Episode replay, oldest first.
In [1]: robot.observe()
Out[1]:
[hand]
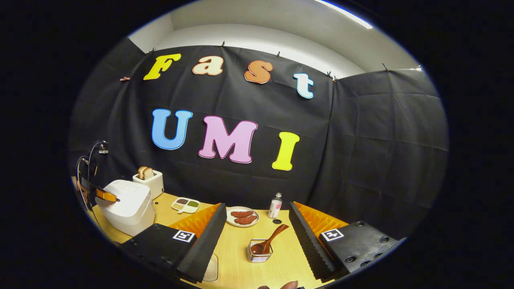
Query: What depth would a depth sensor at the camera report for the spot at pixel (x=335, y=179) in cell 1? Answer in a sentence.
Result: The camera is separated from the spot at pixel (x=335, y=179) in cell 1 by 82.8 centimetres.
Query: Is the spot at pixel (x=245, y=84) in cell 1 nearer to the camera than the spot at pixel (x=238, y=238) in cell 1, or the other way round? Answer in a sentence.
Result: In the comparison between the spot at pixel (x=238, y=238) in cell 1 and the spot at pixel (x=245, y=84) in cell 1, the closer to the camera is the spot at pixel (x=238, y=238) in cell 1.
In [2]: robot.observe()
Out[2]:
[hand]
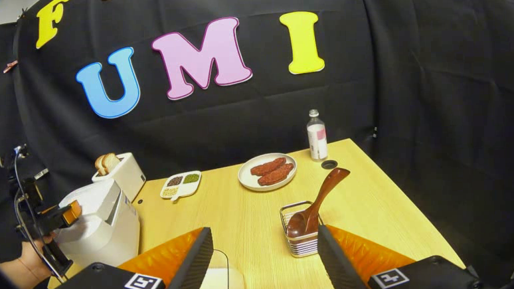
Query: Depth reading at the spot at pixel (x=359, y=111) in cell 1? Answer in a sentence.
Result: From the lens, the spot at pixel (x=359, y=111) in cell 1 is about 76.7 centimetres away.
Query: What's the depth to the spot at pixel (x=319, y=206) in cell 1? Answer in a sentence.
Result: The depth of the spot at pixel (x=319, y=206) in cell 1 is 85.9 centimetres.
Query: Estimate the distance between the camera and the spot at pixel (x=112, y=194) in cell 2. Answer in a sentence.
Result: Measured from the camera, the spot at pixel (x=112, y=194) in cell 2 is 46.2 centimetres away.
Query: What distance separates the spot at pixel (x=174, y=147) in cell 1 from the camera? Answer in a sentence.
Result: Seen from the camera, the spot at pixel (x=174, y=147) in cell 1 lies at a depth of 72.6 centimetres.
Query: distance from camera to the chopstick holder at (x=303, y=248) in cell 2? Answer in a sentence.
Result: Looking through the camera, the chopstick holder at (x=303, y=248) in cell 2 is about 36.9 centimetres away.
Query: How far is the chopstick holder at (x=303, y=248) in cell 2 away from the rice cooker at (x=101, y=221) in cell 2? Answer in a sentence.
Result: The distance of the chopstick holder at (x=303, y=248) in cell 2 from the rice cooker at (x=101, y=221) in cell 2 is about 43.7 centimetres.
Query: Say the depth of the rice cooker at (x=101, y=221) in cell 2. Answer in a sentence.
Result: The distance from the camera to the rice cooker at (x=101, y=221) in cell 2 is 35.0 centimetres.
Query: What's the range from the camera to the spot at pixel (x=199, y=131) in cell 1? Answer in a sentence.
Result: The spot at pixel (x=199, y=131) in cell 1 is at a depth of 76.4 centimetres.
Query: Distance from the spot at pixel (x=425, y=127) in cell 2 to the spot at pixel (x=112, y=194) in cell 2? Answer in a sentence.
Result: The distance separating the spot at pixel (x=112, y=194) in cell 2 and the spot at pixel (x=425, y=127) in cell 2 is roughly 113.5 centimetres.
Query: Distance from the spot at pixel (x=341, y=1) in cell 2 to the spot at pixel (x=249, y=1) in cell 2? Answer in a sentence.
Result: The actual distance between the spot at pixel (x=249, y=1) in cell 2 and the spot at pixel (x=341, y=1) in cell 2 is close to 42.0 centimetres.
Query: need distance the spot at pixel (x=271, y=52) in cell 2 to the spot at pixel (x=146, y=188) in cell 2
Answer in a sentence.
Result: Between the spot at pixel (x=271, y=52) in cell 2 and the spot at pixel (x=146, y=188) in cell 2, the distance is 81.8 centimetres.
